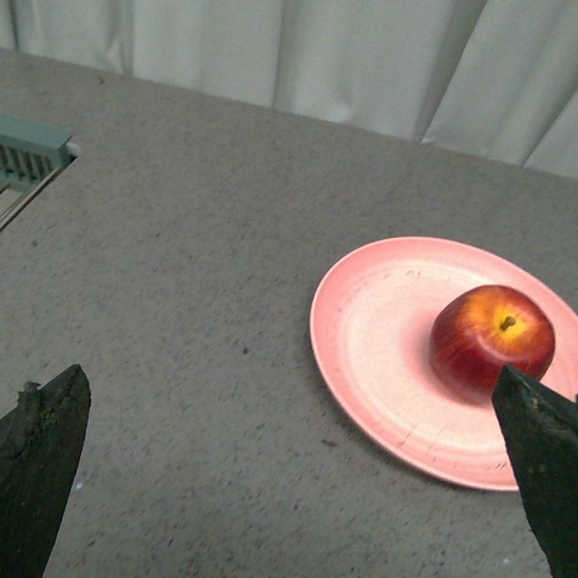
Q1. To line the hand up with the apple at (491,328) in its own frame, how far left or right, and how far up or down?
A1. right: 16 cm, down: 11 cm

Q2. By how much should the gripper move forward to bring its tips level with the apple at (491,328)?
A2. around 19 cm

